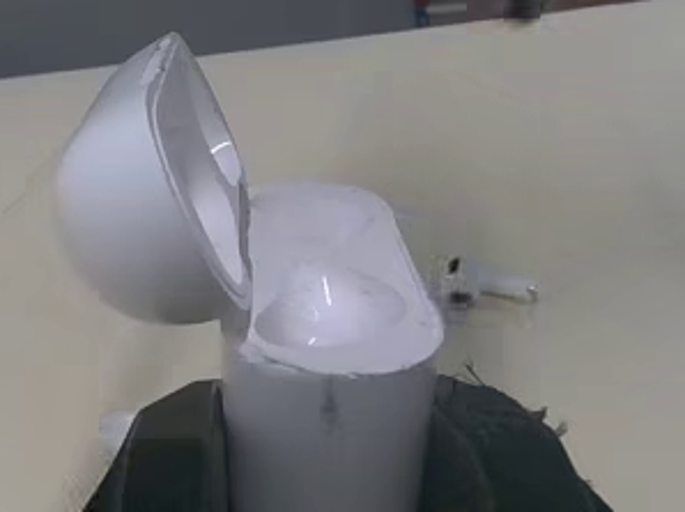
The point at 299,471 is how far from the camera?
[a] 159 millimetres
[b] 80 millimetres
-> [b]
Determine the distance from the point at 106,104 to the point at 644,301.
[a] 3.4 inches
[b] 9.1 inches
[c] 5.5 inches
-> [b]
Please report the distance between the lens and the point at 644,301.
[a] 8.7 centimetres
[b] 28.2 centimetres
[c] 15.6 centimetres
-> [b]
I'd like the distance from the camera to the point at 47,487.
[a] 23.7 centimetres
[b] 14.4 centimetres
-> [a]
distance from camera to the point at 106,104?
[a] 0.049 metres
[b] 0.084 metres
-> [b]
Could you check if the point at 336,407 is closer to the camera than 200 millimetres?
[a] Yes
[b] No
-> [a]
